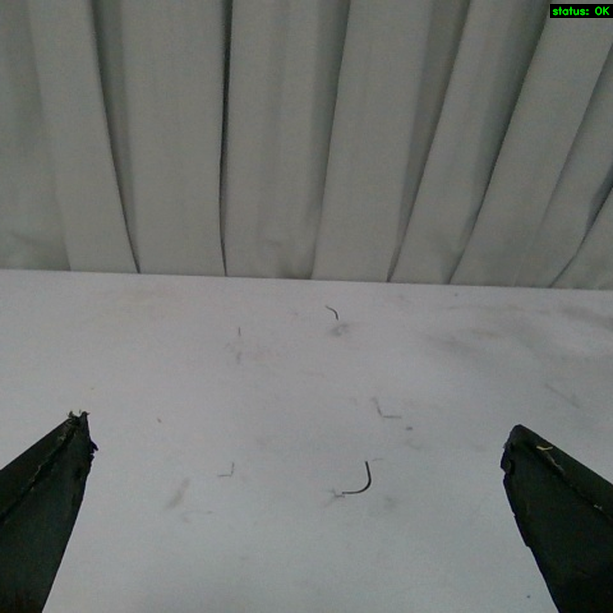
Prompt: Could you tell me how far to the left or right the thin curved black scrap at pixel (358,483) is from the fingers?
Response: Right: 3.3 inches

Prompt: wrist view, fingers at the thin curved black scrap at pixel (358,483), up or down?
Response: Down

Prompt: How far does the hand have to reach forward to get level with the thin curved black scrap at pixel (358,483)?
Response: 8.4 inches

